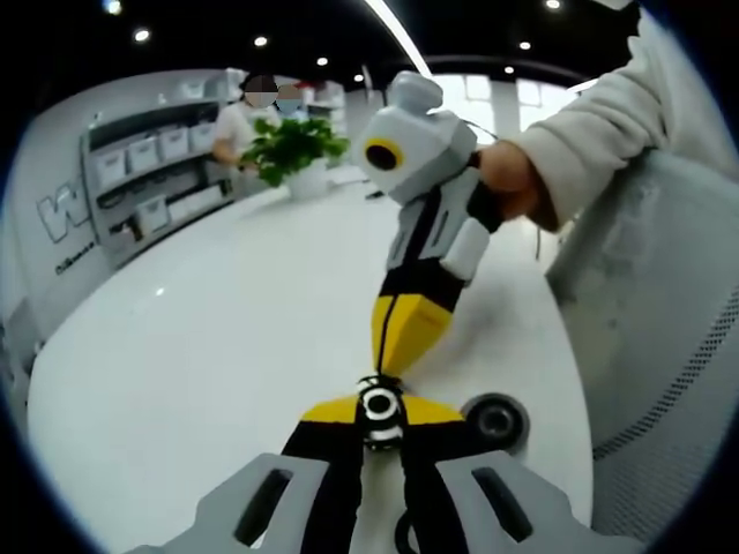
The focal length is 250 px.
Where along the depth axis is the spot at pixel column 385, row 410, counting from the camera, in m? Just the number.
0.12
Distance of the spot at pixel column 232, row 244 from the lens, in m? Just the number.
0.46
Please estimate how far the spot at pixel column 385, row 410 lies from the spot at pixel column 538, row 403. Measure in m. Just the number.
0.10
